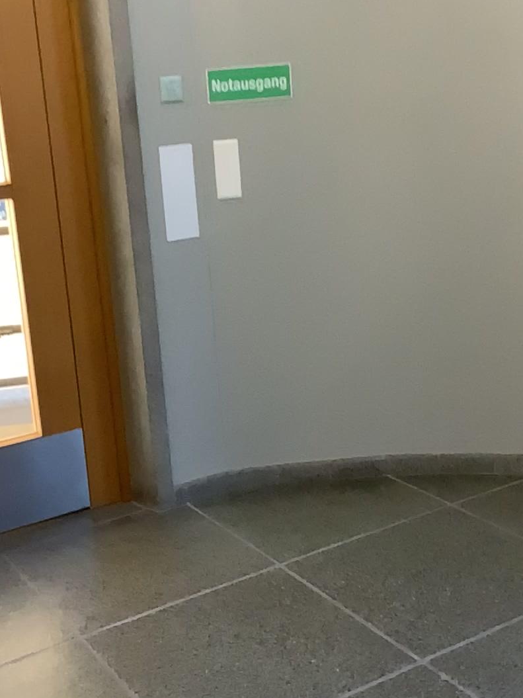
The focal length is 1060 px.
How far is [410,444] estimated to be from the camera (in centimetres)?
404

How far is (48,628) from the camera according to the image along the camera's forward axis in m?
3.09

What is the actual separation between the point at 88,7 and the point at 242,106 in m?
0.63

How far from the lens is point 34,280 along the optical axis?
3.64m

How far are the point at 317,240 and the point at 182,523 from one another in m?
1.12

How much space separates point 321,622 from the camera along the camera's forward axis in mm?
3030

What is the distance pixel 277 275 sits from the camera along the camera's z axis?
3.85 meters

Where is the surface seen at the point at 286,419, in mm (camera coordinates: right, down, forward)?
(95, 264, 3988)

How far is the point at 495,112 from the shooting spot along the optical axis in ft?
12.0

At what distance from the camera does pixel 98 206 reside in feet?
11.9

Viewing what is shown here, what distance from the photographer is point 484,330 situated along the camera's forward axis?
12.8 ft

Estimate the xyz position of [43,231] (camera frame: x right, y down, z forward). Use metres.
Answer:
(-0.75, -0.41, 3.62)

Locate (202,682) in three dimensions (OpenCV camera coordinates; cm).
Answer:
(-15, 86, 276)

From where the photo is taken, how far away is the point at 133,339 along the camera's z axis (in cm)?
375
